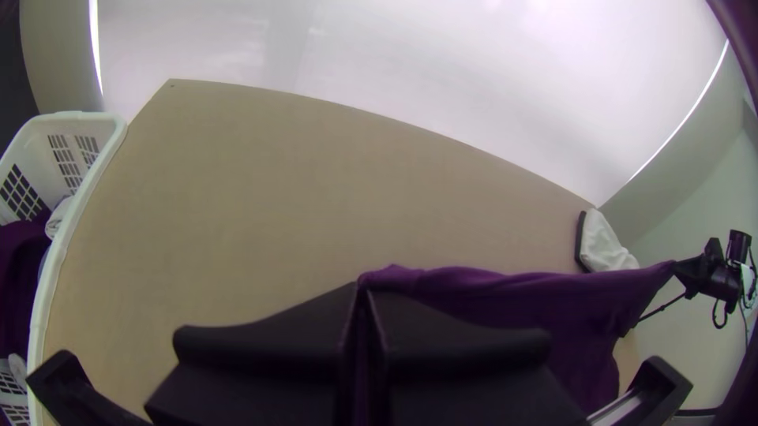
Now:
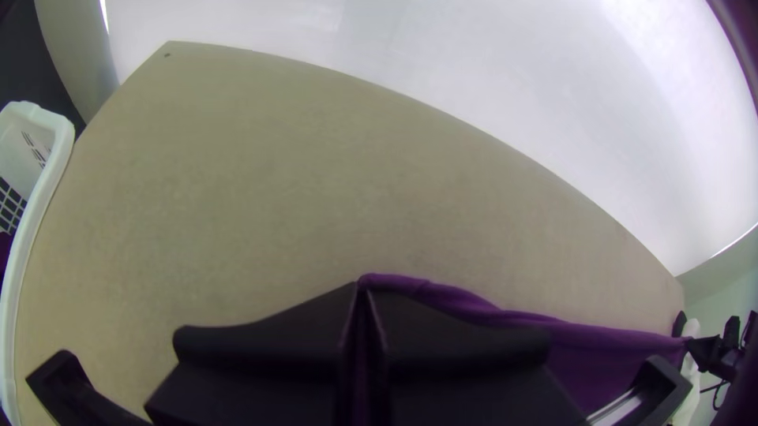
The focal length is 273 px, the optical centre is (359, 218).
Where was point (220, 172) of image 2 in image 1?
[215, 128]
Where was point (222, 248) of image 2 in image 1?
[218, 149]
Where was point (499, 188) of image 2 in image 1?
[342, 125]
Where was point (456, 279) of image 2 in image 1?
[315, 154]
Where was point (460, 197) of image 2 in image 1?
[318, 128]
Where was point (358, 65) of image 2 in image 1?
[274, 87]
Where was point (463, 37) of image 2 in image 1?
[328, 59]
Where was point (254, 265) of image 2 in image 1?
[232, 153]
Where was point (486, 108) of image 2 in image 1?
[353, 97]
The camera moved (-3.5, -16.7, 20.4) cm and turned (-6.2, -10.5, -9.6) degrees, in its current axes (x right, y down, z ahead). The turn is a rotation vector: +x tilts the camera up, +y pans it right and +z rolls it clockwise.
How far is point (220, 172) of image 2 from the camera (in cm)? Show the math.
Match in image 1: (215, 128)
Lens distortion: too large to triangulate
Depth ≈ 14.6 cm
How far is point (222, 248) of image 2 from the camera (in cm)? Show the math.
Match in image 1: (218, 149)
Lens distortion: too large to triangulate
Depth ≈ 13.0 cm
